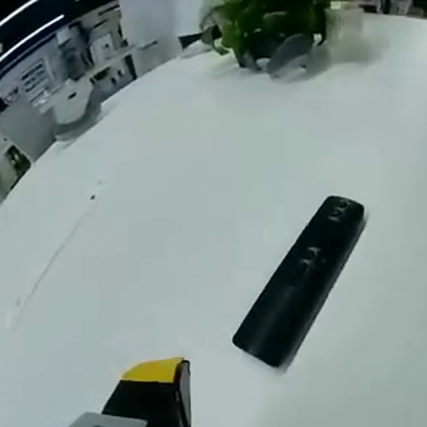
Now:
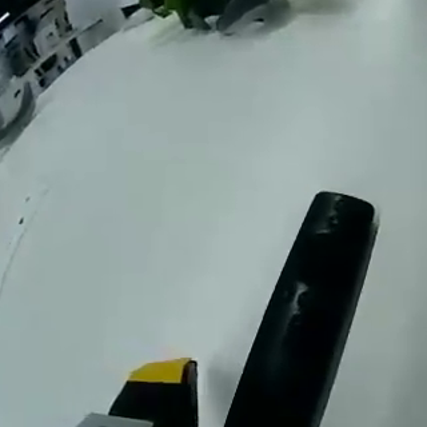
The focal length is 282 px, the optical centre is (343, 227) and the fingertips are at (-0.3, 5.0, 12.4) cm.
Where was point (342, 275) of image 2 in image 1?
[328, 259]
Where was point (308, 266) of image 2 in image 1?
[305, 252]
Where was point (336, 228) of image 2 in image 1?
[333, 223]
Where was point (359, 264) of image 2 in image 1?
[343, 251]
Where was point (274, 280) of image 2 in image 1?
[277, 265]
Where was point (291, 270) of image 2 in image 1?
[292, 256]
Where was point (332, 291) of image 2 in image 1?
[318, 271]
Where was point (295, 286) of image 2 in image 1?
[294, 268]
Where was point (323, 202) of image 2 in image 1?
[328, 204]
